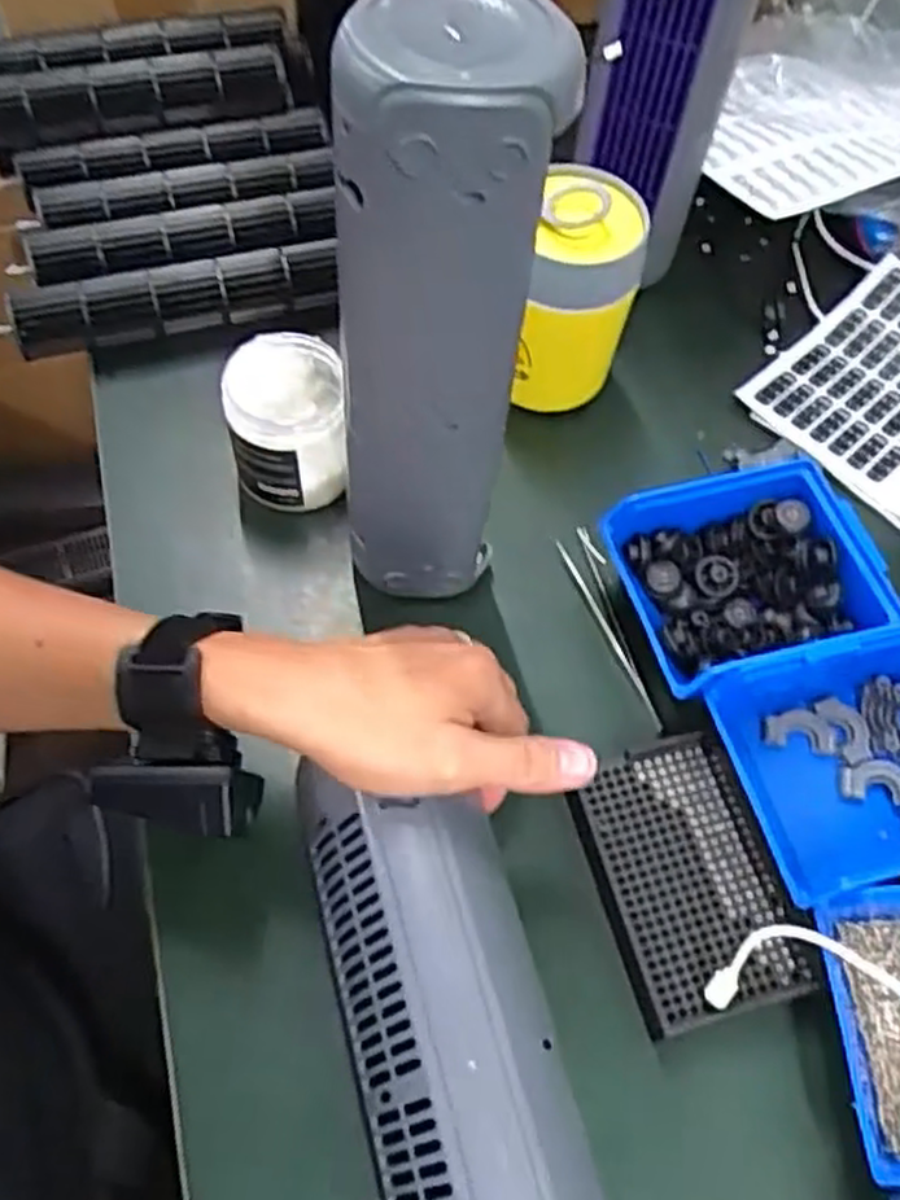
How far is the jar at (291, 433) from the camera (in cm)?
57.4
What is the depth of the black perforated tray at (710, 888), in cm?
47.9
